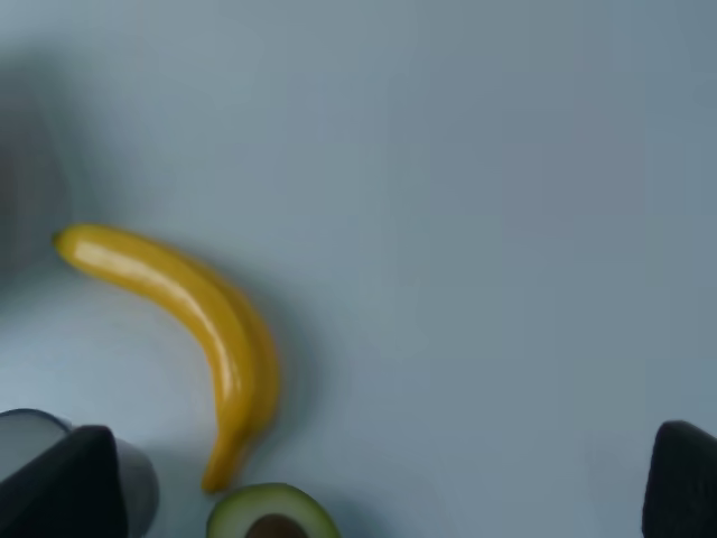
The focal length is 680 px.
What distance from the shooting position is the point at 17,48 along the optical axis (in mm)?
493

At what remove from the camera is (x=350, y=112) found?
44.1 cm

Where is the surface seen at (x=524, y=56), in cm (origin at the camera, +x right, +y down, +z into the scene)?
(10.4, -13.6, 43.7)

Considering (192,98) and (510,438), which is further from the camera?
(192,98)

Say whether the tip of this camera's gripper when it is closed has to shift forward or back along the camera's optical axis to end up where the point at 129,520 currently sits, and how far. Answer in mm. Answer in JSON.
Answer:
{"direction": "forward", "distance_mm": 211}

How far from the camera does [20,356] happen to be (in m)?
0.420

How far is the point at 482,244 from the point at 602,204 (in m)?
0.074

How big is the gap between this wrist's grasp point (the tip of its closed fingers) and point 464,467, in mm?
267

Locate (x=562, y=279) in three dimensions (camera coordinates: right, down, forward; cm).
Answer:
(11.6, 0.5, 39.4)

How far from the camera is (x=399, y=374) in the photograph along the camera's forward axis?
389mm

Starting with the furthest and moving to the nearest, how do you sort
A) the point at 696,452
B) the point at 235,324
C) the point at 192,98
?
the point at 192,98, the point at 235,324, the point at 696,452

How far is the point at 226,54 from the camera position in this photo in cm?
46.6

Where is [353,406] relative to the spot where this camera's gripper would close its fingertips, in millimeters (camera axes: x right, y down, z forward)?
(-7, 47, 267)

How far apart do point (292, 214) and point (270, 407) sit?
0.124 meters

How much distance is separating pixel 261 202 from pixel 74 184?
0.419ft

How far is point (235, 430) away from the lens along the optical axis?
14.07 inches

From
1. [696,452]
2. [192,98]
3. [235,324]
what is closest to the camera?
[696,452]

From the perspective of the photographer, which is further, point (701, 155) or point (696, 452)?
point (701, 155)

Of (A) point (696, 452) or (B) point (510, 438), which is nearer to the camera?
(A) point (696, 452)

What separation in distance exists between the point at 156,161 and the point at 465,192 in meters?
0.202

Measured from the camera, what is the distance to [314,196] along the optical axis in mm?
427

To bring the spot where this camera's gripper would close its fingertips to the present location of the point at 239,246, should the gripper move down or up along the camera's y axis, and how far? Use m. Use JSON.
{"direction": "up", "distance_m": 0.045}

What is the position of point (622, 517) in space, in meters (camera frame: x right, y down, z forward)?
(0.134, 0.127, 0.354)

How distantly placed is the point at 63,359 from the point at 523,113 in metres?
0.319

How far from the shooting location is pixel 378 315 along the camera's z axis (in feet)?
1.314

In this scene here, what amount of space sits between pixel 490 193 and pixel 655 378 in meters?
0.139

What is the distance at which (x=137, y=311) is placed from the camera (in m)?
0.420
